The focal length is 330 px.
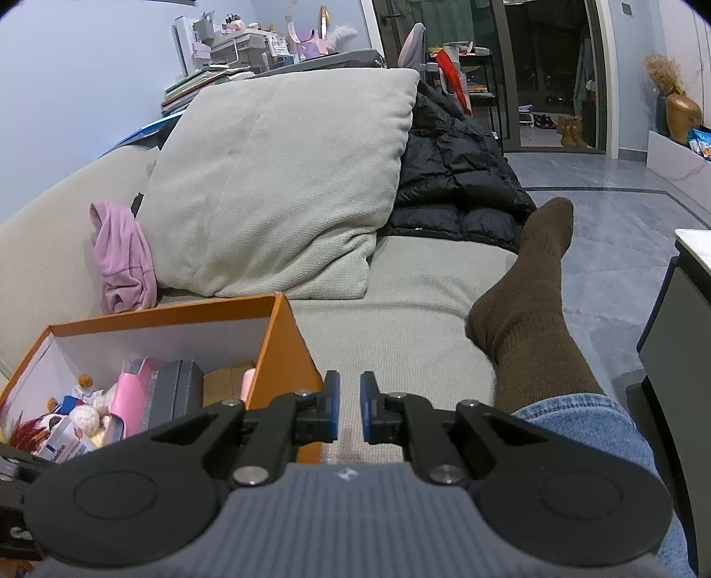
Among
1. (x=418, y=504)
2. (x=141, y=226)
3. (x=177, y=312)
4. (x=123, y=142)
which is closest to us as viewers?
(x=418, y=504)

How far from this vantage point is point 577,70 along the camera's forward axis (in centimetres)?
202.0

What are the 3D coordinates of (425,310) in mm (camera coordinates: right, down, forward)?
(80, 10, 341)

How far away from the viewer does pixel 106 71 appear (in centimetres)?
62.8

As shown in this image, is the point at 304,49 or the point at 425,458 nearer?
the point at 425,458

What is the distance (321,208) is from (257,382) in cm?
26.6

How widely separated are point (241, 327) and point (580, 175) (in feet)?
7.020

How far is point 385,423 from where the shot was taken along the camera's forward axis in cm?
9.3

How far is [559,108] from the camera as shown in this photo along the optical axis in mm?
2395

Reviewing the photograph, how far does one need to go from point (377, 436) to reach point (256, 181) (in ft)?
1.263

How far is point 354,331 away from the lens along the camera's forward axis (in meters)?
0.329

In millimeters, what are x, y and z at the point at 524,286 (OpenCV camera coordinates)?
(171, -14, 294)

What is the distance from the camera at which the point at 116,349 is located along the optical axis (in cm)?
24.7

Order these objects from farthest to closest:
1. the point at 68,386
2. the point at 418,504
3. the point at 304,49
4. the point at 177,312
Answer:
the point at 304,49 > the point at 68,386 > the point at 177,312 > the point at 418,504

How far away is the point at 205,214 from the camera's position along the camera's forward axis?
1.337 ft

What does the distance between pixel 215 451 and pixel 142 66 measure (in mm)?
1283

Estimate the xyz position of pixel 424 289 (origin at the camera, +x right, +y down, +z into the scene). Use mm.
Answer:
(84, -13, 365)

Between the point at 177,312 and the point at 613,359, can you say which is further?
the point at 613,359

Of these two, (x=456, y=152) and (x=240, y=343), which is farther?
(x=456, y=152)

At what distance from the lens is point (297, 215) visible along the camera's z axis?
0.376 meters

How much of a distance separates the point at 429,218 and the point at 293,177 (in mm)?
193

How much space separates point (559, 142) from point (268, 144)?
270.5 cm

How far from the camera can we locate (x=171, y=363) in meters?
0.228
